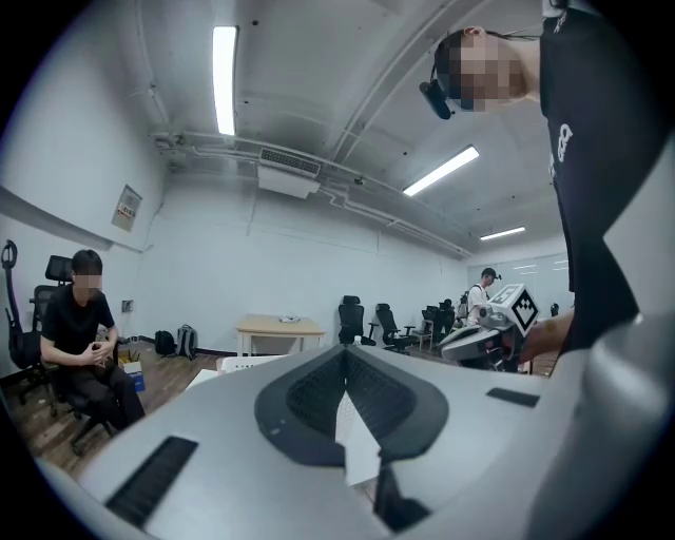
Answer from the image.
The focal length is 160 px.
[INFO] camera range to the spot at 339,253: 3.11 m
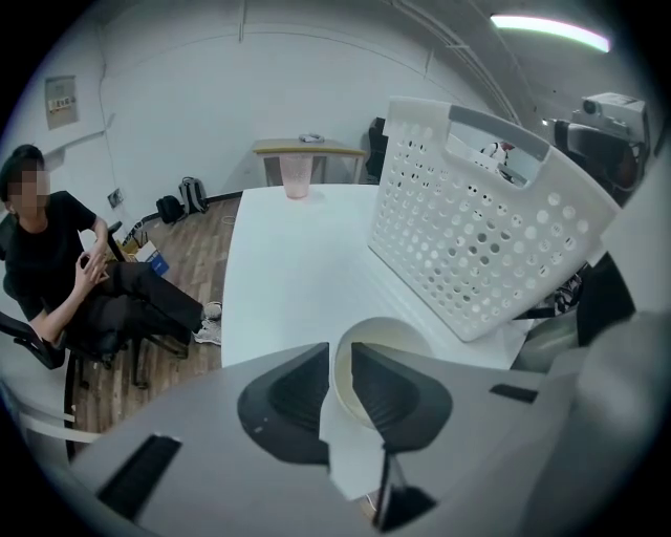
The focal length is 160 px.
[INFO] camera range to the spot at 240,210: 0.31 m
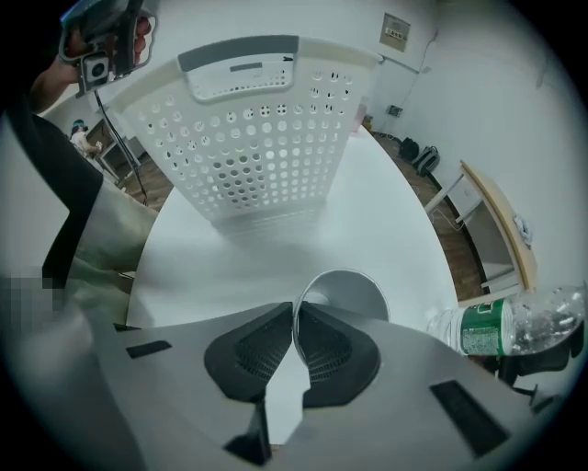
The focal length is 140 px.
[INFO] camera range to the white tabletop @ 367,211: 0.24 m
